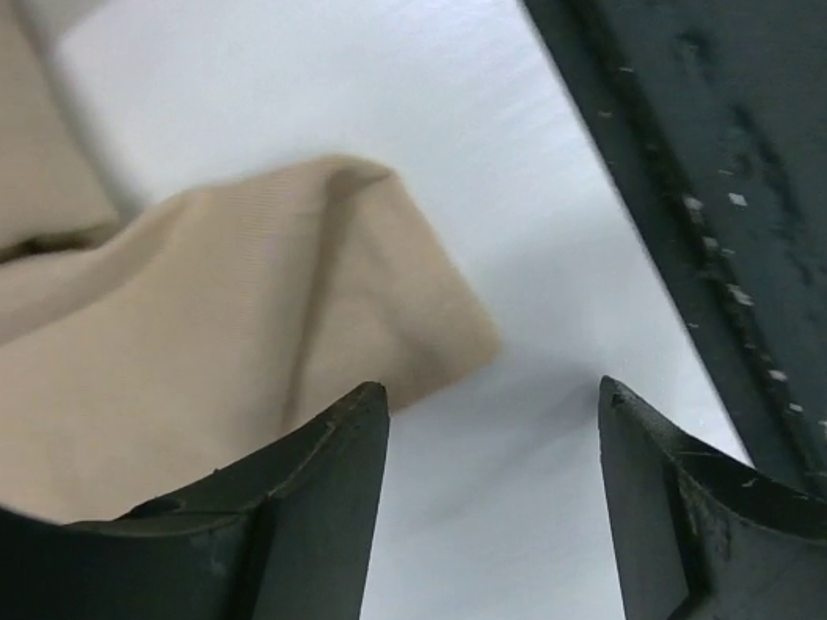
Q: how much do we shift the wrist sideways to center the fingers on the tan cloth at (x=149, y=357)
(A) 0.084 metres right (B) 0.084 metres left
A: (B)
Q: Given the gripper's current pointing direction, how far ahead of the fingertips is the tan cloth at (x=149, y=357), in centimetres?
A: 0.7 centimetres
